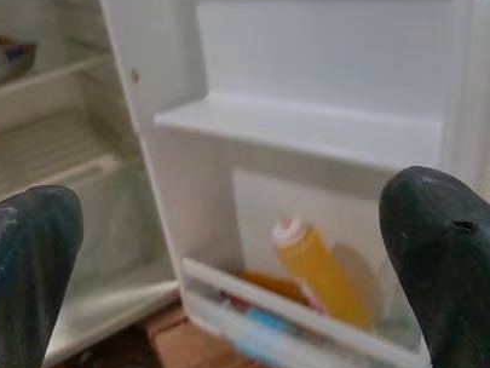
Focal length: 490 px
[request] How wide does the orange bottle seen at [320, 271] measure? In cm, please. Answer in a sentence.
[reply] To grasp the orange bottle seen at [320, 271], the gripper must open about 5.2 cm.
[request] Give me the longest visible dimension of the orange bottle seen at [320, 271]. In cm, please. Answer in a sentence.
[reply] The object referred to as the orange bottle seen at [320, 271] is roughly 15.4 cm long.
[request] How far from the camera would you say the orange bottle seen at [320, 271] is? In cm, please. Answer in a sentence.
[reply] The depth of the orange bottle seen at [320, 271] is 54.0 cm.
